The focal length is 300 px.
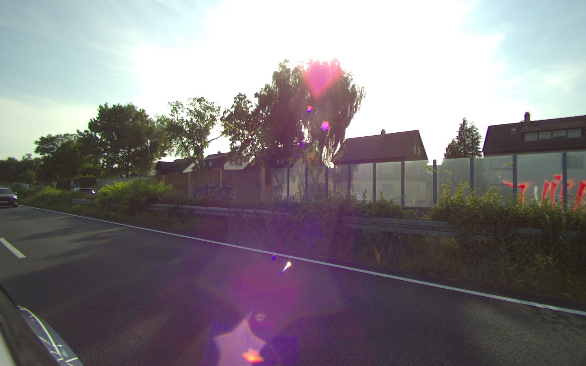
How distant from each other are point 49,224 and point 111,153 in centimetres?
4377

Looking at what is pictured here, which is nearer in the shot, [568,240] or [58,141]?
[568,240]

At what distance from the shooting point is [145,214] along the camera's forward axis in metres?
13.4

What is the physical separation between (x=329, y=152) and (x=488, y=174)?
1944 cm

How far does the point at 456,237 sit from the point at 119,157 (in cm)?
6407

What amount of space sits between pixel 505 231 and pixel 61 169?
87.7 m

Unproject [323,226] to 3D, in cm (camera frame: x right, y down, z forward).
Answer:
(90, 109, 773)

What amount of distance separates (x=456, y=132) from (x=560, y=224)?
34590 mm

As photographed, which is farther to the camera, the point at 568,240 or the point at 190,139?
the point at 190,139

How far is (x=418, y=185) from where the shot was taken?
43604 mm

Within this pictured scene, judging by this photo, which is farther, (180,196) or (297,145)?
(297,145)

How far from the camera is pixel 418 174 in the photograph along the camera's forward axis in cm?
4428

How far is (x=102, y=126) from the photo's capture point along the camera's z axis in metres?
54.9

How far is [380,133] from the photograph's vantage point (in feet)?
152

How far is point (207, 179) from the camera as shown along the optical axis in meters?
32.5

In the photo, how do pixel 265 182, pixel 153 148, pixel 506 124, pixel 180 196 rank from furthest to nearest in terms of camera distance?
pixel 153 148, pixel 506 124, pixel 265 182, pixel 180 196

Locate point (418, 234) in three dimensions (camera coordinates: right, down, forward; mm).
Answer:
(2712, 1062, 6331)

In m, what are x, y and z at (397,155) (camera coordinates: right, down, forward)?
(14.57, -3.50, 40.68)

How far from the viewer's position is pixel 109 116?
55.3 metres

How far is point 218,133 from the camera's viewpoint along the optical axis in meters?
43.8

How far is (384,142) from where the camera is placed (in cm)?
4499

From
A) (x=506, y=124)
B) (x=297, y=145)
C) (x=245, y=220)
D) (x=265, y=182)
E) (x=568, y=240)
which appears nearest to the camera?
(x=568, y=240)

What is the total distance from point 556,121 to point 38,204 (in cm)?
5311
